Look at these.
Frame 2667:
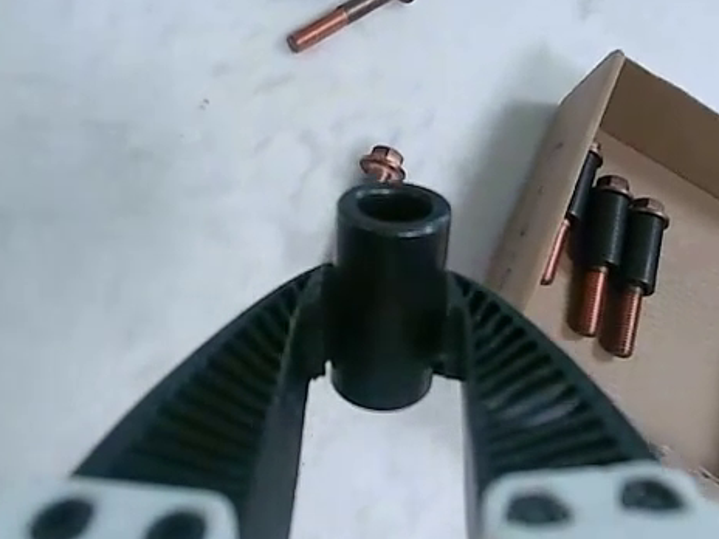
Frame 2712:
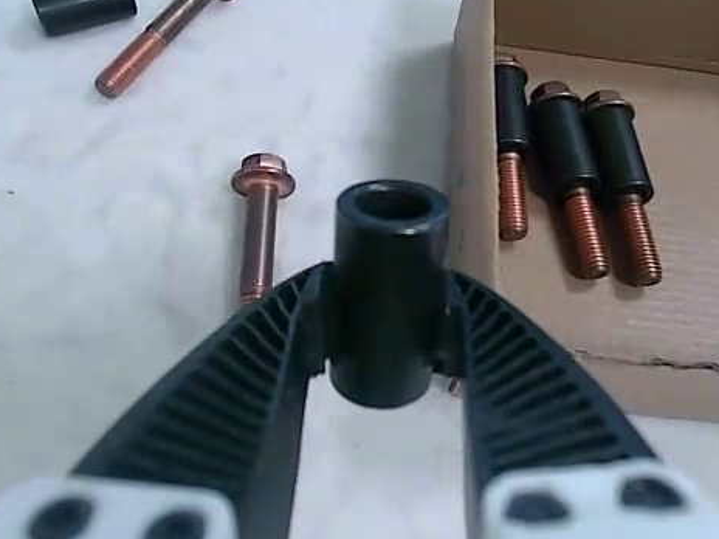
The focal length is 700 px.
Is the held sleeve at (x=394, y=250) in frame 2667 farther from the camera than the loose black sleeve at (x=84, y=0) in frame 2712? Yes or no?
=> no
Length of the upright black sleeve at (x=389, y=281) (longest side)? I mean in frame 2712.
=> around 4.3 cm
